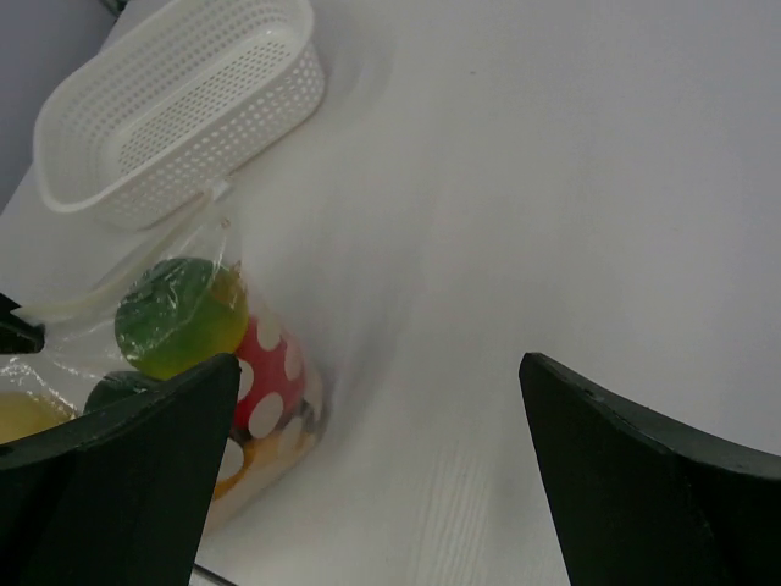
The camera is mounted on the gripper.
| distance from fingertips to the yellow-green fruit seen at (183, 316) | 15.0 centimetres. |
